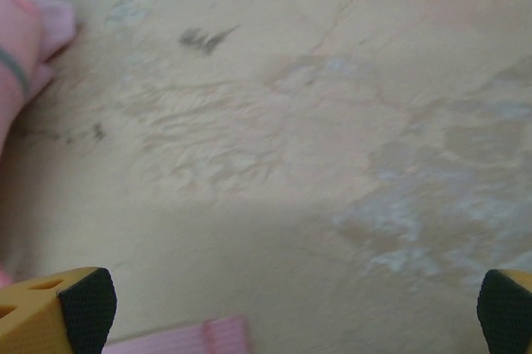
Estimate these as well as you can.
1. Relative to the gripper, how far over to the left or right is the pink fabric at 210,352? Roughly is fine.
3cm to the left to line up with the pink fabric at 210,352.
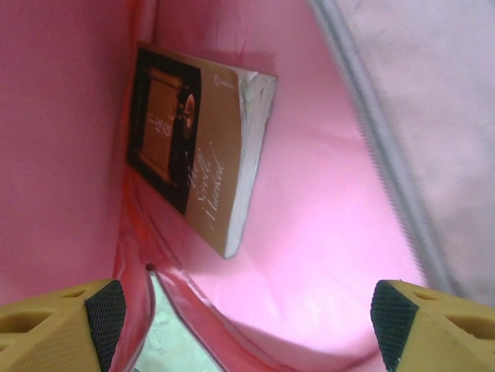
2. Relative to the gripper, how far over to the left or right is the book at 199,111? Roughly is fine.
4cm to the left to line up with the book at 199,111.
